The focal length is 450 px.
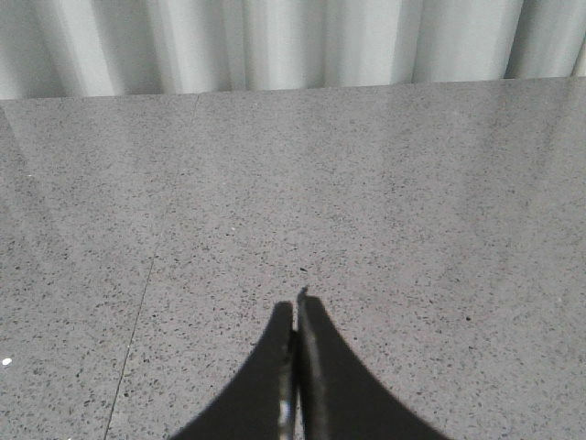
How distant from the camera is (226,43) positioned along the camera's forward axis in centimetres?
62.5

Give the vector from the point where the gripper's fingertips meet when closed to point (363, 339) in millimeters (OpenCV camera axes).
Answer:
(48, 58, 197)

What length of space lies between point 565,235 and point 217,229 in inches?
12.01

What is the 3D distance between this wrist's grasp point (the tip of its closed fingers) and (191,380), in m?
0.202

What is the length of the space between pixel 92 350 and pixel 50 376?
28mm

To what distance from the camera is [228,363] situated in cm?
30.0

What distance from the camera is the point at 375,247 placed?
0.386 metres

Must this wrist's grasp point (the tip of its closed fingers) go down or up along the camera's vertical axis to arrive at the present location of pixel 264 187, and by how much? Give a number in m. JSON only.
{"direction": "up", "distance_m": 0.054}

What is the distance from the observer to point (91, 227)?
41.2 centimetres

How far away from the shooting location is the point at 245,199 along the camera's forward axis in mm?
443

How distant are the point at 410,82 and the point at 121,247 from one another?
493mm

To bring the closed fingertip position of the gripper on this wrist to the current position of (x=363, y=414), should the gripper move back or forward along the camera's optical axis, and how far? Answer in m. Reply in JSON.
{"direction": "back", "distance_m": 0.050}

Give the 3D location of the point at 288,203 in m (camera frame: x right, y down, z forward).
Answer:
(-0.001, -0.005, 0.436)

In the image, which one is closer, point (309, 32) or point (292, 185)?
point (292, 185)

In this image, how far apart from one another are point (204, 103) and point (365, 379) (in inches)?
22.98

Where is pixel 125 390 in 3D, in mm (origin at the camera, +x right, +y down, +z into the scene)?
(-103, 114, 286)

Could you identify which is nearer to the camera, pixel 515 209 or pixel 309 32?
pixel 515 209

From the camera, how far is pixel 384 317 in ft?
1.074

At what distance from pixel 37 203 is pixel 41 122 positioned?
18.6 centimetres

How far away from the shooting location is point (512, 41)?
0.658 meters

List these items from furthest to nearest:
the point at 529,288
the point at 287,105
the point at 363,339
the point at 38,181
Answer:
1. the point at 287,105
2. the point at 38,181
3. the point at 529,288
4. the point at 363,339

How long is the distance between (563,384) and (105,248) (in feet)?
1.162

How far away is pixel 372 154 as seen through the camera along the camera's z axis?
1.660 ft

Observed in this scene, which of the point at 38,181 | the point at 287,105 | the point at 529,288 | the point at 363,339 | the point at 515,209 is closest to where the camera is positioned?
the point at 363,339

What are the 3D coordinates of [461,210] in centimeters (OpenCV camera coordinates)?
(16.0, 0.1, 42.5)

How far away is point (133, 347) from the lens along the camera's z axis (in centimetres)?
31.0

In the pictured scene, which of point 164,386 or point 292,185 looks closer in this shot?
point 164,386
